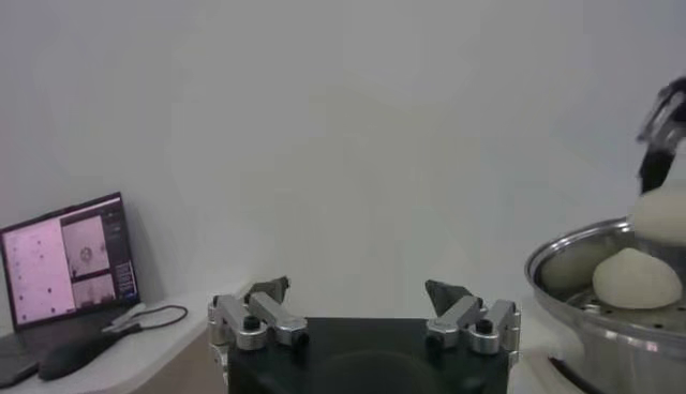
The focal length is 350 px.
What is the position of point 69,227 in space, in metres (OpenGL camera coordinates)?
(-0.621, -0.065, -0.787)

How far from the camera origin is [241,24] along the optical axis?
697 millimetres

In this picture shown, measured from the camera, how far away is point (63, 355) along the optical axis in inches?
19.38

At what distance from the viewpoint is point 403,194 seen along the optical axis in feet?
2.182

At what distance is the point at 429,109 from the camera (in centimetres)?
63.9

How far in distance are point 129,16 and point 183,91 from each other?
206mm

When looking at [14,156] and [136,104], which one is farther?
[14,156]

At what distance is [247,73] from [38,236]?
0.625m

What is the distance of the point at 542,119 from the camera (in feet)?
1.960

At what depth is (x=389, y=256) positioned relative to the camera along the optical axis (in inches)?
26.91

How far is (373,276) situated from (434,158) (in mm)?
255

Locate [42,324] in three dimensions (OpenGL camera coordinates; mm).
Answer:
(-698, -292, -806)

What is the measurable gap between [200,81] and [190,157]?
159 mm

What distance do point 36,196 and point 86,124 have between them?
224 millimetres

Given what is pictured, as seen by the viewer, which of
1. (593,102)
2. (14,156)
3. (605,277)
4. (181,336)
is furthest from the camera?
(14,156)

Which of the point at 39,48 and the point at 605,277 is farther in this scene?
the point at 39,48

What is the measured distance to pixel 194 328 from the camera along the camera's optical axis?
1.752 feet

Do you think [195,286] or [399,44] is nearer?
[399,44]

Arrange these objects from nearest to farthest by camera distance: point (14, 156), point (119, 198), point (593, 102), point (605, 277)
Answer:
point (605, 277) → point (593, 102) → point (119, 198) → point (14, 156)

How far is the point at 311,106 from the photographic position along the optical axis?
2.245 ft

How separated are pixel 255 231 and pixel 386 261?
0.275 metres

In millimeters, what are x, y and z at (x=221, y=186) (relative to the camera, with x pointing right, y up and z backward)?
(-258, 24, -738)

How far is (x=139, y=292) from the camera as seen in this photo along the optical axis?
790 millimetres
